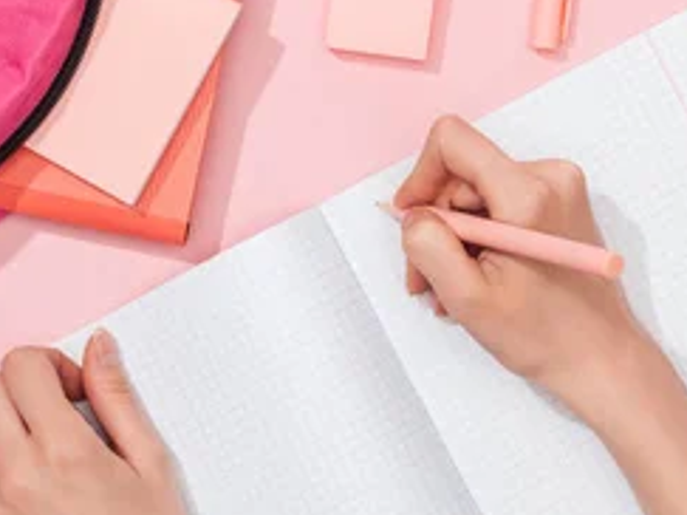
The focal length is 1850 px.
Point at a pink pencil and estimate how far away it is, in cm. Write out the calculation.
Location: (527, 241)
Edges: (383, 205), (623, 267)
Size in the image = √((623 - 383)² + (267 - 205)²) = 248 px
True size ≈ 8.8 cm
Distance = focal length · true size / size in the image = 1850 · 8.8 / 248 = 65.6 cm
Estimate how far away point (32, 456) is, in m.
0.72
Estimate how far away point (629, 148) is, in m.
0.75
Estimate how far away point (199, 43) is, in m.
0.73
